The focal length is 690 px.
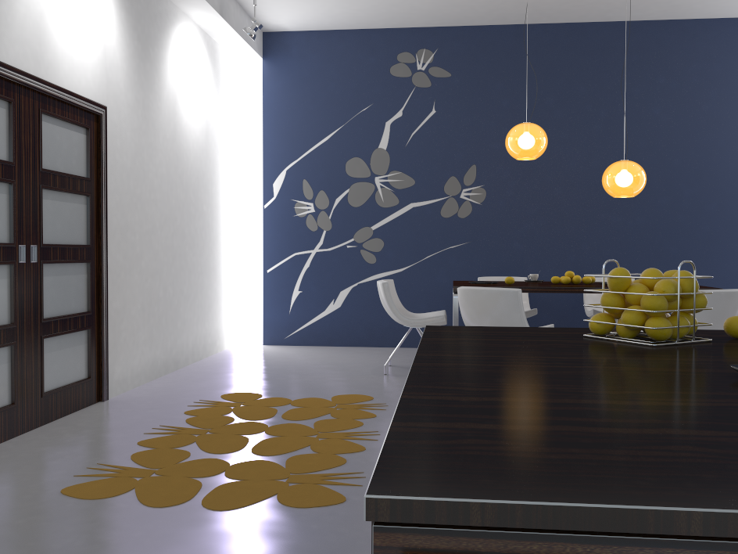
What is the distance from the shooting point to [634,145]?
7.29 meters

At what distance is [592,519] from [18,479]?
130 inches

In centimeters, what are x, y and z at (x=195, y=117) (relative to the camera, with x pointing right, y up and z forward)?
(-163, 150, 656)

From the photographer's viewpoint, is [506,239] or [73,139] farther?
[506,239]

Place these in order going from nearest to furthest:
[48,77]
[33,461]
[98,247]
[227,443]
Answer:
[33,461]
[227,443]
[48,77]
[98,247]

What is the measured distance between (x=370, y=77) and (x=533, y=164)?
2.02 m

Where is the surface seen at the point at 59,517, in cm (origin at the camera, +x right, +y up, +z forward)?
(-122, -94, 275)

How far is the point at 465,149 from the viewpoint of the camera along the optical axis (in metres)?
7.50

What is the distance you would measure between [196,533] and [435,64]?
6.05 metres

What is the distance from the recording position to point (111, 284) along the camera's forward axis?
4.97m

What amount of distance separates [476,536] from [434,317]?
5.37 meters

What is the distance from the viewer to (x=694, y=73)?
23.6 ft

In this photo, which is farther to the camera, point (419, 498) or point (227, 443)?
point (227, 443)

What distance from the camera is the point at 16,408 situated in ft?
12.9

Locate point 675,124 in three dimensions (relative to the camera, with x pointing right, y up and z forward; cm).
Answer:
(323, 161, 723)

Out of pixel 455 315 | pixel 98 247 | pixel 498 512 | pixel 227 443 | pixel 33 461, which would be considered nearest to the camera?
pixel 498 512

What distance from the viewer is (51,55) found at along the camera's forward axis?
4.20m

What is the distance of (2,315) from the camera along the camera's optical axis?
3.84 meters

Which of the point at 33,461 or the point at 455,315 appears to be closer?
the point at 33,461

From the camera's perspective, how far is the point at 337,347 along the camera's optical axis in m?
7.71

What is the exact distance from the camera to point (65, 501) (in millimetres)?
2918

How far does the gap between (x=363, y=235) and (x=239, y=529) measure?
17.2ft

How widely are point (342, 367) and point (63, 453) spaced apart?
303cm
